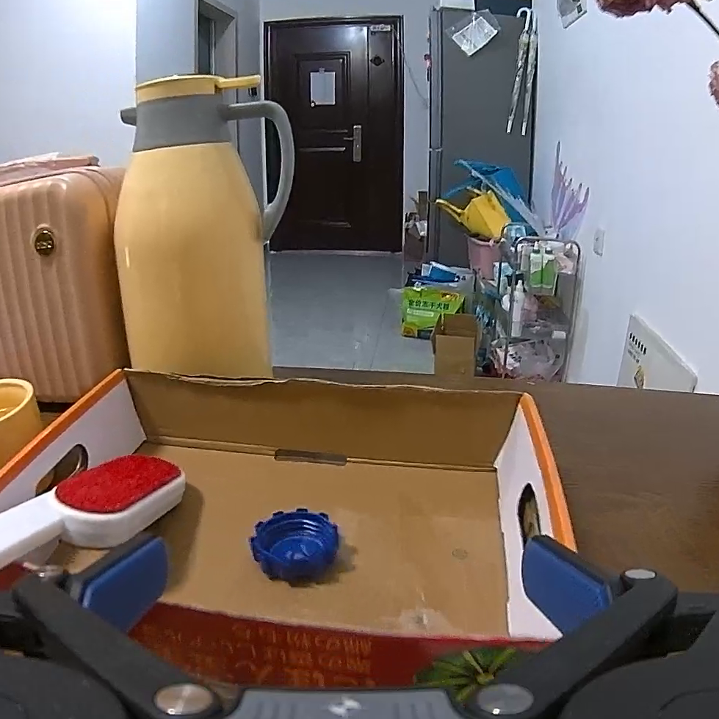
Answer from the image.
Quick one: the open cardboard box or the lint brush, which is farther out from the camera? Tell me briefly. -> the open cardboard box
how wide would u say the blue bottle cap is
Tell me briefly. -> Just about 5.4 cm.
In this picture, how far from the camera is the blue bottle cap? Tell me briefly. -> Estimated at 33.0 cm.
